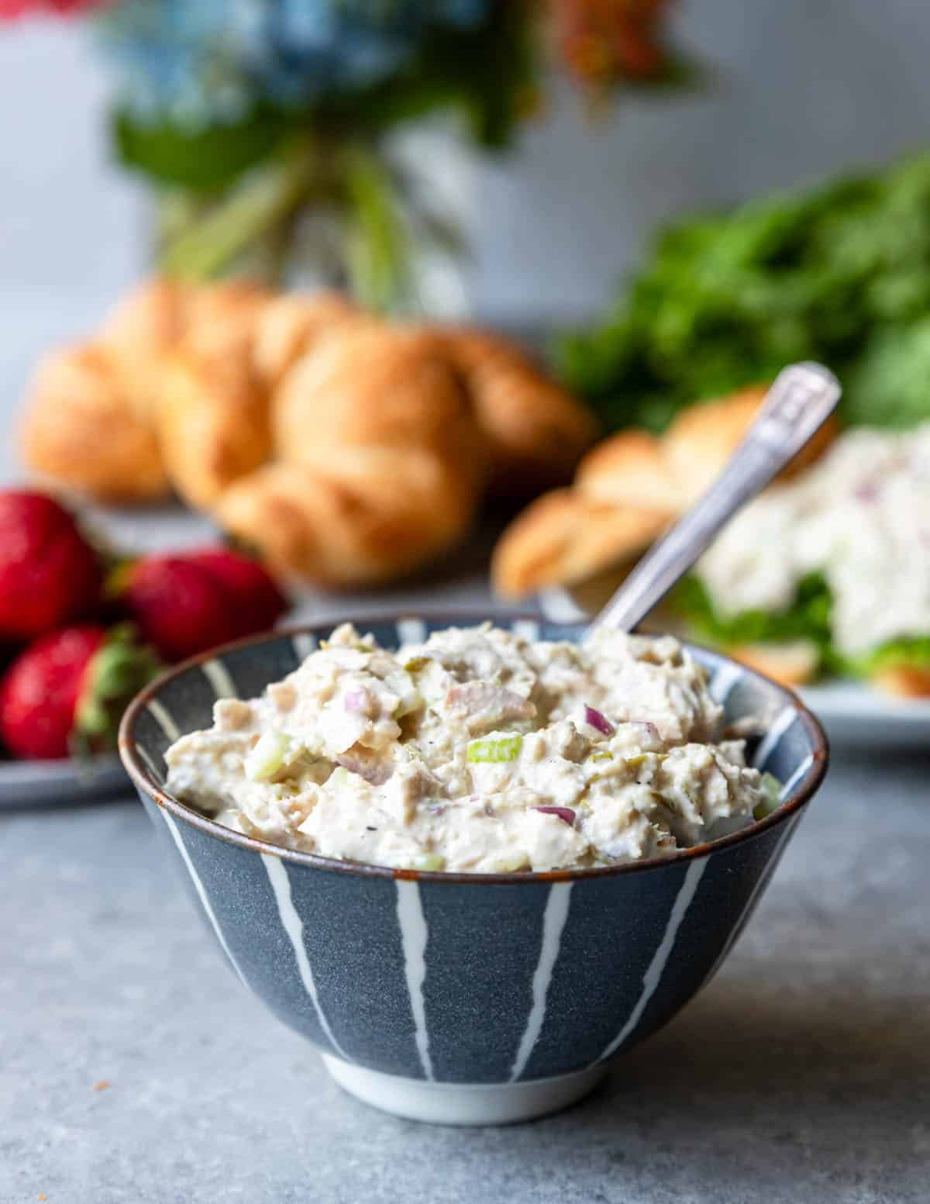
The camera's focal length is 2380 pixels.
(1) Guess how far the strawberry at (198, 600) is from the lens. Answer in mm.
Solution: 565 mm
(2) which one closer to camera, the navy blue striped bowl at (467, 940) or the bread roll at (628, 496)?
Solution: the navy blue striped bowl
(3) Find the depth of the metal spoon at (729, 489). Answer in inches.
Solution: 20 in
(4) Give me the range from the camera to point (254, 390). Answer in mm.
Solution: 739 mm
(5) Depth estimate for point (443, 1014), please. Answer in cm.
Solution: 40 cm
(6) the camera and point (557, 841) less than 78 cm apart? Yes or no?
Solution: yes
